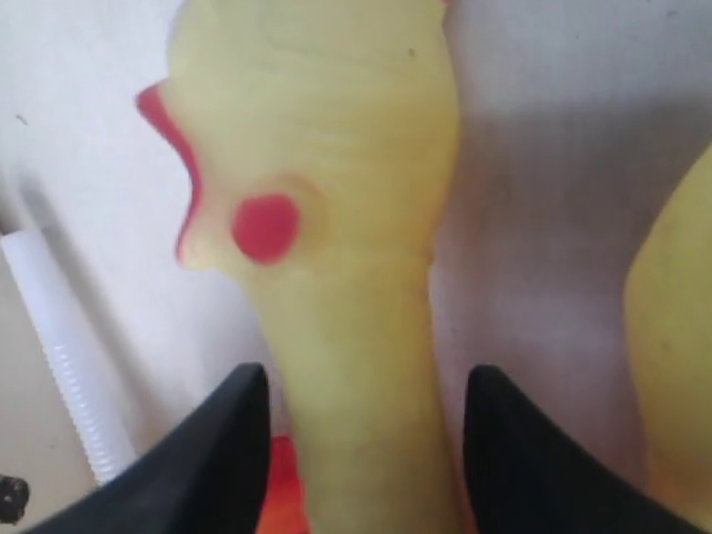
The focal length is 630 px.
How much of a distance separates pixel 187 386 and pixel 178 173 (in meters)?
0.067

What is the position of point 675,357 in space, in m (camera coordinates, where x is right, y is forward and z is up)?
(0.038, 0.076, -0.011)

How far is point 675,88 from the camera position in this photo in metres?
0.107

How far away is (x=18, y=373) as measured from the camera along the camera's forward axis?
0.631 feet

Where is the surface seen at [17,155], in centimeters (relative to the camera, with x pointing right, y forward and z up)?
(-9.8, 18.6, 3.3)

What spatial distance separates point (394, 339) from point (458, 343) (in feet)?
0.166

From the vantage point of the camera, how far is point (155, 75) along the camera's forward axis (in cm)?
15.3

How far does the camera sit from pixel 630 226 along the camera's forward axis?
119 millimetres

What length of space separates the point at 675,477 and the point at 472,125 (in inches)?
2.76

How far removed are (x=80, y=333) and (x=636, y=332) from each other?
0.164 metres

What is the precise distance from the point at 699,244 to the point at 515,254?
0.202 ft

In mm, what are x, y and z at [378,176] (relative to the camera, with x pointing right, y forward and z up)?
(3, 96, 14)

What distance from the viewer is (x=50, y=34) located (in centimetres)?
16.2

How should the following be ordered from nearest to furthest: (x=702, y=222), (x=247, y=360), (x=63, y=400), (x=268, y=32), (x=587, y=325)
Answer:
(x=702, y=222)
(x=268, y=32)
(x=587, y=325)
(x=247, y=360)
(x=63, y=400)

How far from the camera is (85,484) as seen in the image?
209mm

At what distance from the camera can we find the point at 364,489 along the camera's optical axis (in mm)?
99

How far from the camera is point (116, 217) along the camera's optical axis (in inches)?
7.02

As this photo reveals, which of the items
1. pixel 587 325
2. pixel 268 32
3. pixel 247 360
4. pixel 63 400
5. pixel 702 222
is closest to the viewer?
pixel 702 222

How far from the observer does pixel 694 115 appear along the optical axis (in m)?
0.107

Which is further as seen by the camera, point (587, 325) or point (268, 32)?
point (587, 325)

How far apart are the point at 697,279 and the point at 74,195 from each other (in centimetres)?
16.4

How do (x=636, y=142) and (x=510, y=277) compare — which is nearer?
(x=636, y=142)

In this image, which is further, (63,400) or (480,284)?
(63,400)
